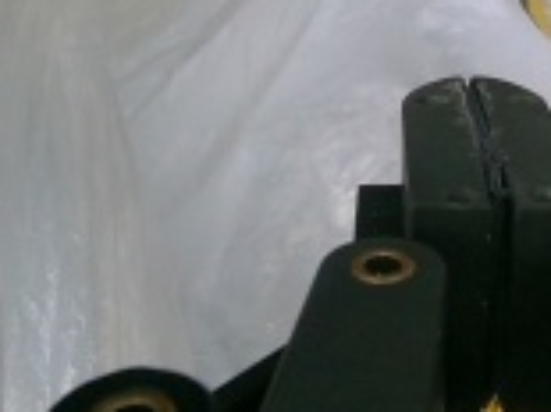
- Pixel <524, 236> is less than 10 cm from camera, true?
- Yes
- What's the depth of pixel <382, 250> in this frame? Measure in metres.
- 0.077 m
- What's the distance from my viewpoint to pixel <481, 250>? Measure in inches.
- 3.2 in
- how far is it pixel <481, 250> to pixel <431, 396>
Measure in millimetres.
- 26 mm
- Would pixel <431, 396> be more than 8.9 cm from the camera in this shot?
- No
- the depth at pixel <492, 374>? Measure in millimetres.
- 84 mm
